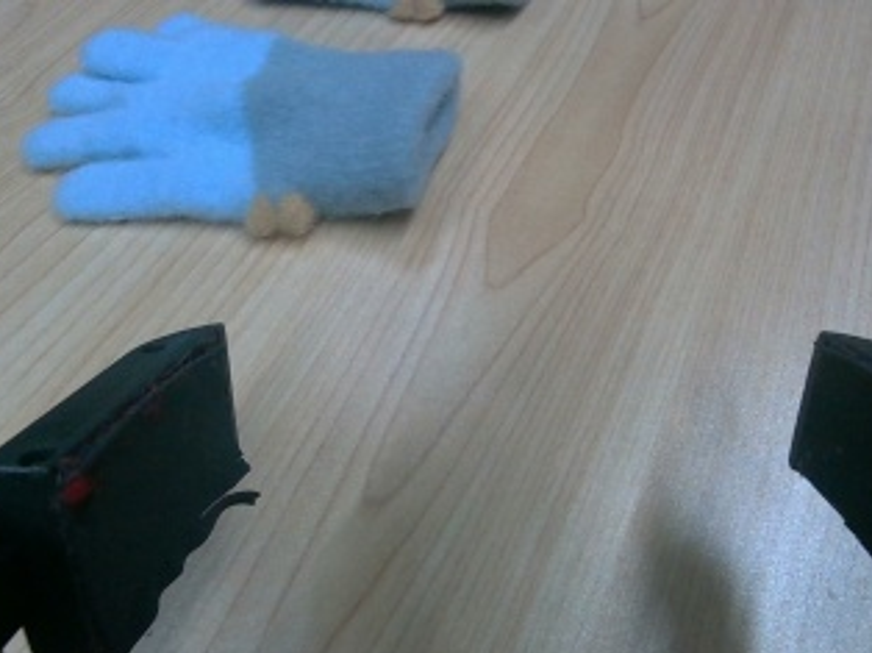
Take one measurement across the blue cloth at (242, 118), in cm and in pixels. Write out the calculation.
Physical span ≈ 12.4 cm
Edges: (54, 118), (454, 118)
Span in the image = 454 − 54 = 400 px
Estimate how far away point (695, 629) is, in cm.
10.5
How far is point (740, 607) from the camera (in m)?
0.106
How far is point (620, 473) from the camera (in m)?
0.121
